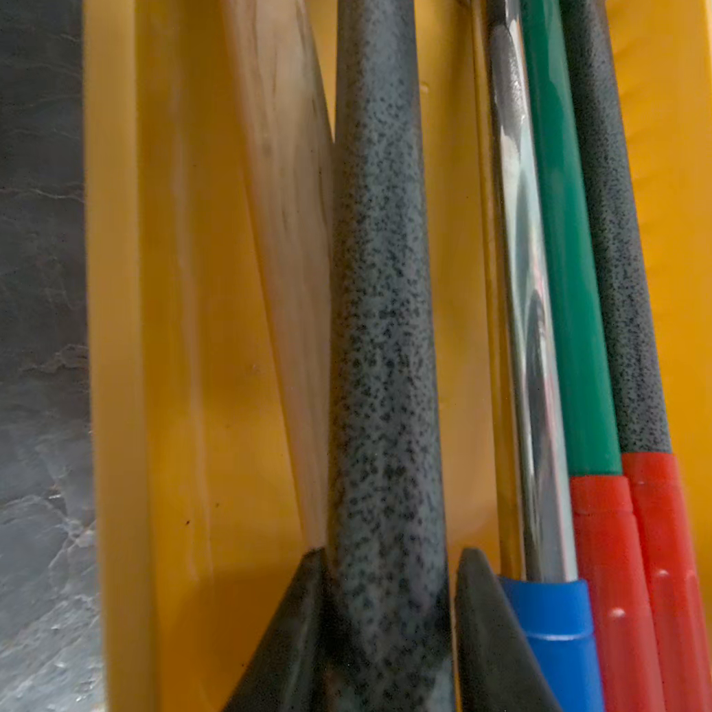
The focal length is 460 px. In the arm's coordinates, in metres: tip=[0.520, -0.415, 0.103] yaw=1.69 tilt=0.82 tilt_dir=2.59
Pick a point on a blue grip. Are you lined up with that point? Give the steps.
Blue grip: at (554, 616)
Where the gripper would land if lowered straight down: (267, 510)
Gap right in the image ≈ 0.053 m
Gap up in the image ≈ -0.017 m
Image right, in the arm's axes = (cos(yaw), sin(yaw)) = (cos(1.69), sin(1.69)) = (-0.119, 0.993)
Image up, in the arm's axes = (-sin(yaw), cos(yaw)) = (-0.993, -0.119)
Move = gap right × image right + gap up × image up = 0.053 × (-0.119, 0.993) + (-0.017) × (-0.993, -0.119) = (0.011, 0.055) m
Goal = tip + move = (0.520, -0.415) + (0.011, 0.055) = (0.531, -0.360) m
Distance to move = √(0.011² + 0.055²) = 0.056 m
Lined up (within 0.02 m)? 0.056 ≥ 0.02, so no
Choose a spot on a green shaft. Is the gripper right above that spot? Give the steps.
Green shaft: at (572, 281)
Where the gripper would land if lowered straight down: (267, 510)
Gap right in the image ≈ 0.094 m
Gap up in the image ≈ 0.077 m
Image right, in the arm's axes = (cos(yaw), sin(yaw)) = (cos(1.69), sin(1.69)) = (-0.119, 0.993)
Image up, in the arm's axes = (-sin(yaw), cos(yaw)) = (-0.993, -0.119)
Move = gap right × image right + gap up × image up = 0.094 × (-0.119, 0.993) + 0.077 × (-0.993, -0.119) = (-0.088, 0.084) m
Goal = tip + move = (0.520, -0.415) + (-0.088, 0.084) = (0.432, -0.331) m
Distance to move = √((-0.088)² + 0.084²) = 0.122 m
Lined up (within 0.02 m)? 0.122 ≥ 0.02, so no
